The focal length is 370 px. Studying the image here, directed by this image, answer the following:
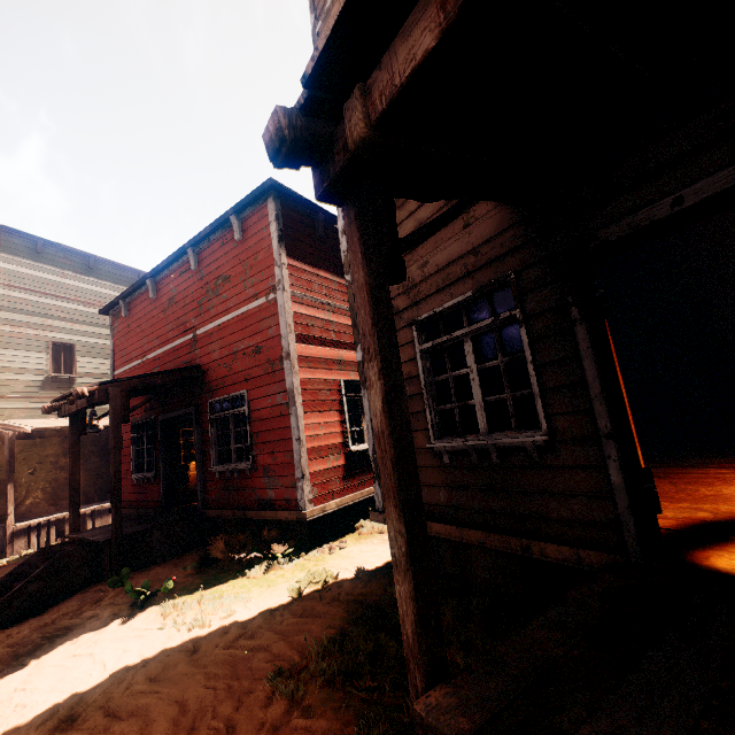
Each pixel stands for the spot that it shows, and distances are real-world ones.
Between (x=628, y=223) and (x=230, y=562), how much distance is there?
22.0ft

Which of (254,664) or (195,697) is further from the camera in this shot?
(254,664)

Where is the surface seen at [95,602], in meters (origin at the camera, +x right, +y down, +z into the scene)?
(-4.07, 3.52, 5.50)

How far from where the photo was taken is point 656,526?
8.03 ft

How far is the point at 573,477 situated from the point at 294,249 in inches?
252

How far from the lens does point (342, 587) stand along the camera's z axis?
15.0 ft

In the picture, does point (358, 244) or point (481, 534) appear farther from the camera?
point (481, 534)

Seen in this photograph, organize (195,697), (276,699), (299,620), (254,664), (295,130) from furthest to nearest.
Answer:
(299,620) > (254,664) > (195,697) > (276,699) > (295,130)

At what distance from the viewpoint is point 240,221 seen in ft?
25.8

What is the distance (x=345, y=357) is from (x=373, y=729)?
6.23 m

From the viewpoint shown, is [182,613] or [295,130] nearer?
[295,130]

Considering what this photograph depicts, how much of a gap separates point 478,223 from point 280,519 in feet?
19.5

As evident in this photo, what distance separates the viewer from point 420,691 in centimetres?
170

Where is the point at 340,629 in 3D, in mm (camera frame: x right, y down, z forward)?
(-266, 2591, 3629)

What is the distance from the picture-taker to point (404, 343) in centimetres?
460

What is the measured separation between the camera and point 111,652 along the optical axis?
3.82 metres

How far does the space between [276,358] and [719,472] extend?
676cm

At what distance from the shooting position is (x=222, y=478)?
305 inches

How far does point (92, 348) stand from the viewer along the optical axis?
15.1 meters

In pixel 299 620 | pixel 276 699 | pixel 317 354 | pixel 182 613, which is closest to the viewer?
pixel 276 699

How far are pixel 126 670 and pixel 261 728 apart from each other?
186 cm

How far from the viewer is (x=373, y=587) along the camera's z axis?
177 inches

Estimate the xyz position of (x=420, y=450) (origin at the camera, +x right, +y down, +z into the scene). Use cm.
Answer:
(64, 100, 441)
